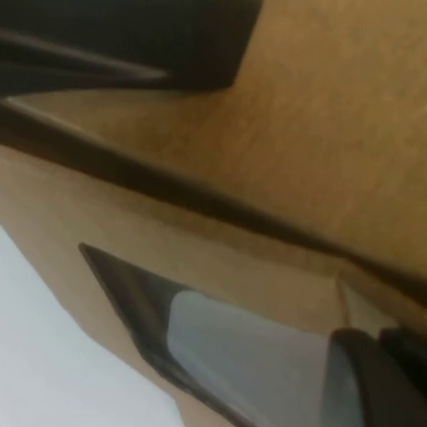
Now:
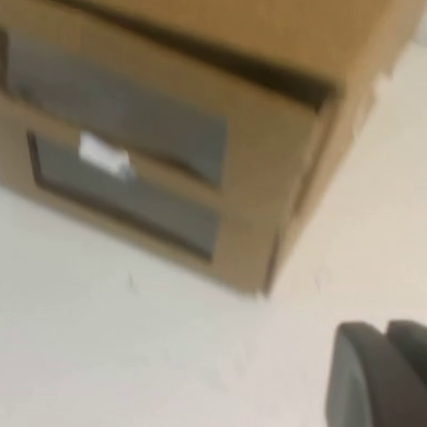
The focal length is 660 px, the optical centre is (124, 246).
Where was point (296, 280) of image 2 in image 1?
out of view
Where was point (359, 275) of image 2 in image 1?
out of view
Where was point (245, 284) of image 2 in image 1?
out of view
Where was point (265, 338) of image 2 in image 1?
out of view
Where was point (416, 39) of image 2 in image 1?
out of view
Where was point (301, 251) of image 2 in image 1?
out of view
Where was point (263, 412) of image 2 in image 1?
out of view
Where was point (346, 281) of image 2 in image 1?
out of view
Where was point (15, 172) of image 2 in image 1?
out of view
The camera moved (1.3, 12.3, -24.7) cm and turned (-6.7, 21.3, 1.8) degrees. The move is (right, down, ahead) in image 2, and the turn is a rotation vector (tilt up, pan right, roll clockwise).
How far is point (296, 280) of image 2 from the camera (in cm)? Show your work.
Match in image 1: out of view, so can't triangulate
Estimated depth ≈ 59.1 cm
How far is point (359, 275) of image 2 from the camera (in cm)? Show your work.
Match in image 1: out of view, so can't triangulate
Estimated depth ≈ 58.9 cm
